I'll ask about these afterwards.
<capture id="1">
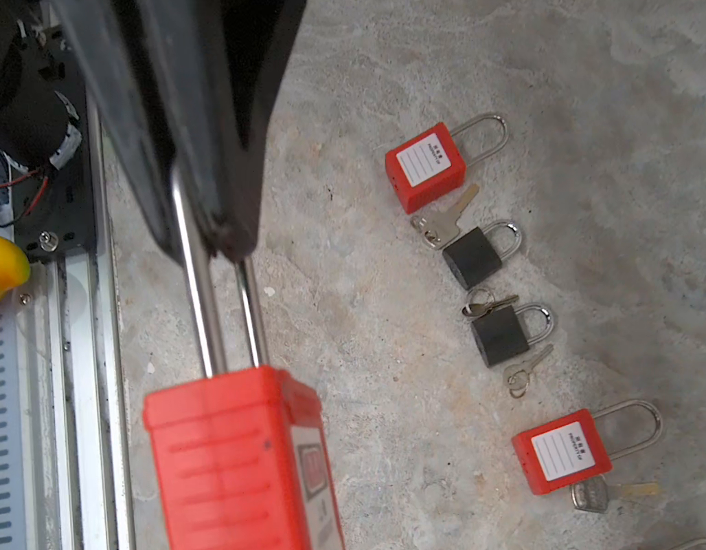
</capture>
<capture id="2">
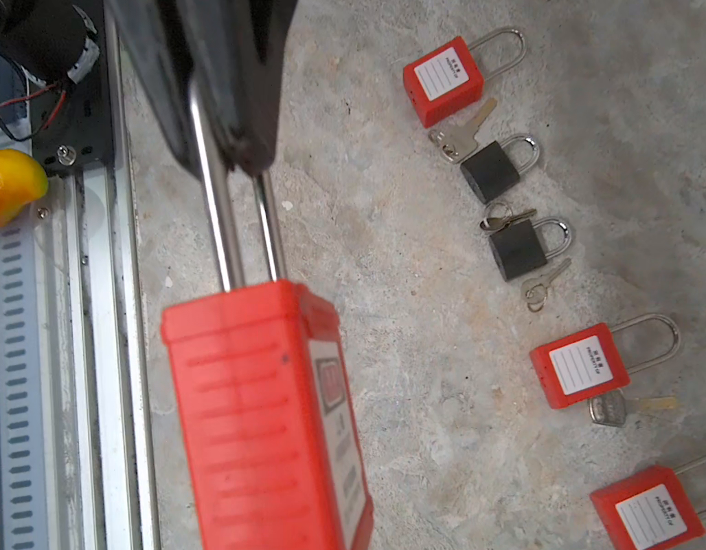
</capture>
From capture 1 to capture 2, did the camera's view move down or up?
down
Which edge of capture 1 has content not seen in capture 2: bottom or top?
top
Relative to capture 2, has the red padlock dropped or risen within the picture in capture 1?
dropped
